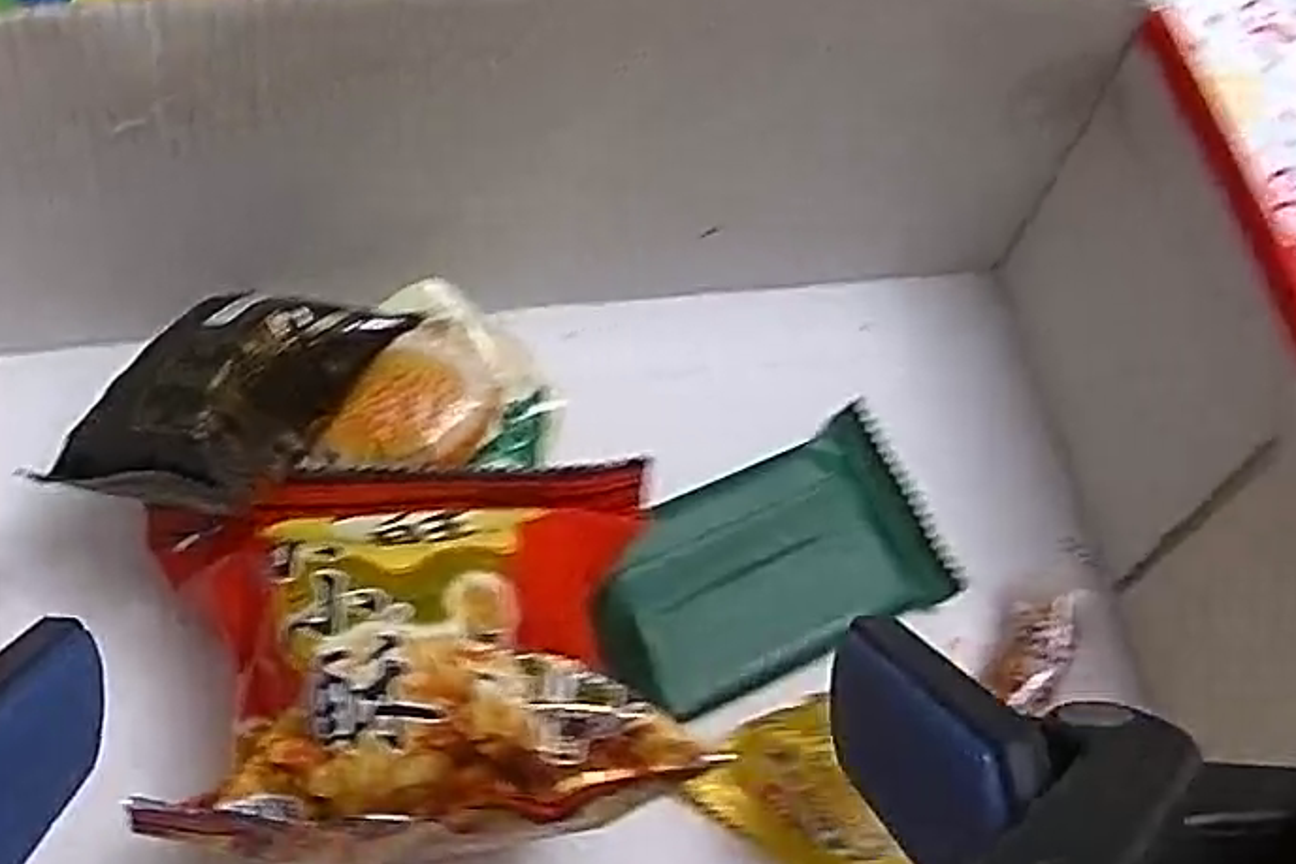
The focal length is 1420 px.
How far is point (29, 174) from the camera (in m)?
0.286
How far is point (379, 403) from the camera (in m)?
0.302
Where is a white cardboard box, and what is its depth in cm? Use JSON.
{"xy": [485, 106], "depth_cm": 29.7}
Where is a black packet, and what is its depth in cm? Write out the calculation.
Pixel: (228, 398)
Edge pixels: (158, 334), (308, 460)
Span in the image = √((308 − 158)² + (460 − 334)²) = 196 px
Actual span ≈ 4.1 cm
Distance = focal length × actual span ÷ span in the image = 1420 × 4.1 ÷ 196 = 29.7 cm
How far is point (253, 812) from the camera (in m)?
0.229
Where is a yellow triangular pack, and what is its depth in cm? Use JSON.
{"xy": [814, 812], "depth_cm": 27.8}
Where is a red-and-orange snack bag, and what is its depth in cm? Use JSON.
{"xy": [426, 671], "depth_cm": 22.9}
